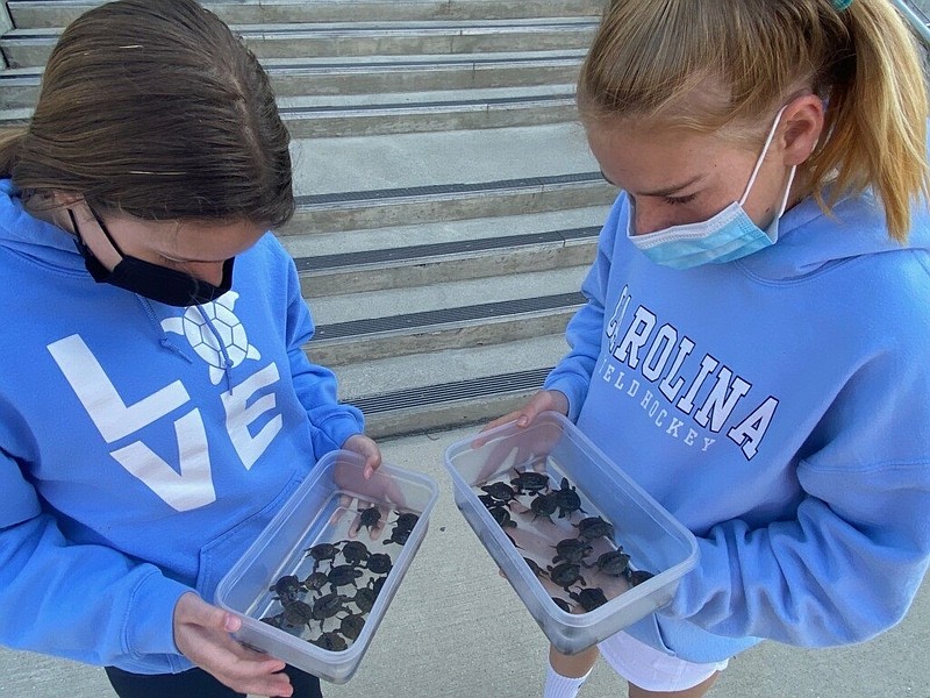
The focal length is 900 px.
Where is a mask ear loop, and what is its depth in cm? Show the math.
Position in the image: (763, 157)
Edges: (742, 205), (785, 105)
Size in pixels = sqrt((785 - 742)^2 + (205 - 105)^2) = 109 px
Actual size: about 8.2 cm
Depth = focal length * actual size / size in pixels = 900 * 8.2 / 109 = 67.7 cm
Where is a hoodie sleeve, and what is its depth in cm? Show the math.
Position in the image: (587, 325)
Edges: (569, 418), (622, 194)
Size in pixels = sqrt((622 - 569)^2 + (418 - 194)^2) = 230 px
Actual size: about 25.5 cm
Depth = focal length * actual size / size in pixels = 900 * 25.5 / 230 = 99.8 cm
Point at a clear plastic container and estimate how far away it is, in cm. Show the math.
Position in the image: (545, 533)
Edges: (469, 437), (659, 607)
Size in pixels = sqrt((659 - 469)^2 + (607 - 437)^2) = 255 px
Actual size: about 25.2 cm
Depth = focal length * actual size / size in pixels = 900 * 25.2 / 255 = 88.9 cm
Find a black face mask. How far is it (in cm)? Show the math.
Position in the image: (150, 275)
Edges: (74, 243), (219, 297)
Size in pixels = sqrt((219 - 74)^2 + (297 - 243)^2) = 155 px
Actual size: about 12.2 cm
Depth = focal length * actual size / size in pixels = 900 * 12.2 / 155 = 70.8 cm
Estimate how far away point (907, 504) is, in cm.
68.0
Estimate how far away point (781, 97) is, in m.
0.656
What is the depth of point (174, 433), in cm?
76.5
